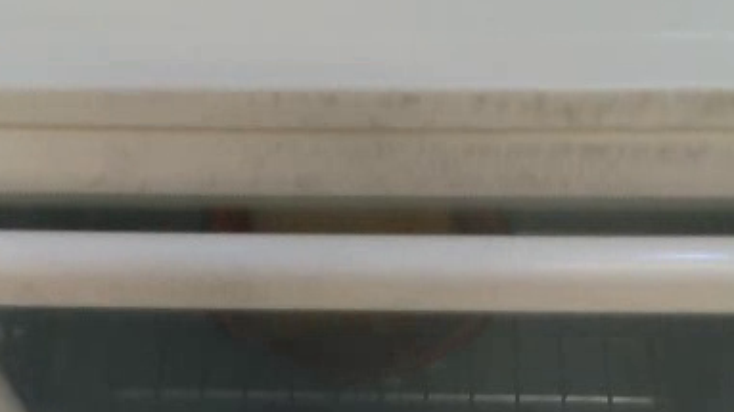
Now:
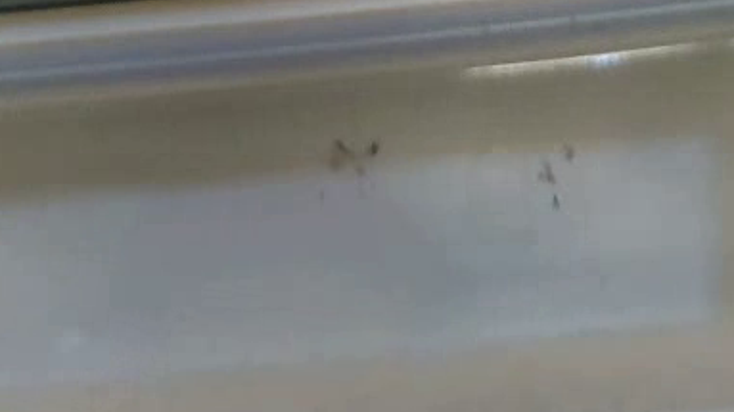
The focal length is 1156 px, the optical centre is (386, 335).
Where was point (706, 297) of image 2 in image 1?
out of view
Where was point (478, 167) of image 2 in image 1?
out of view
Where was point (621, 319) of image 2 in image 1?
out of view
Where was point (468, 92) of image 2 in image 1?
out of view
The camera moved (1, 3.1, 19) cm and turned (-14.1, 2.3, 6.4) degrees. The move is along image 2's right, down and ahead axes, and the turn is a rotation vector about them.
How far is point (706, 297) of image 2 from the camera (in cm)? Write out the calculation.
Same point in image 1: out of view, so can't triangulate
Depth by eye ~ 39.7 cm
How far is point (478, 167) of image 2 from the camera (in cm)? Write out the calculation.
Same point in image 1: out of view, so can't triangulate
Depth by eye ~ 41.7 cm
